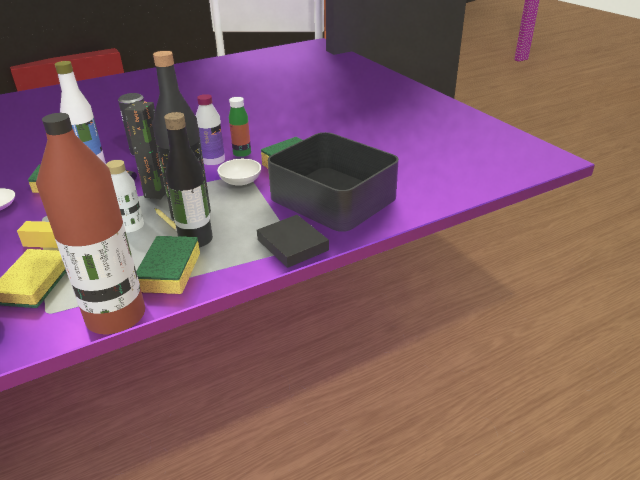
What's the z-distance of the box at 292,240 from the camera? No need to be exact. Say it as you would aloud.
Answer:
Thirty-seven inches
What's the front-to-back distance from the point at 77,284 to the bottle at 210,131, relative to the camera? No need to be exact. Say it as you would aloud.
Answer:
Seventeen inches
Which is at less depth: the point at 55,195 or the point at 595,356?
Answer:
The point at 55,195
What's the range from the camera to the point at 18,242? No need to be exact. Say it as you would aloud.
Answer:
Thirty-nine inches
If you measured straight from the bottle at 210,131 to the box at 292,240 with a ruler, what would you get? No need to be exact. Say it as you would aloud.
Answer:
Fifteen inches
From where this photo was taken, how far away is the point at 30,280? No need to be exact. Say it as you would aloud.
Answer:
Thirty-four inches
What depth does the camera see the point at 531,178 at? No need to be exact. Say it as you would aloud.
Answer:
Forty-six inches
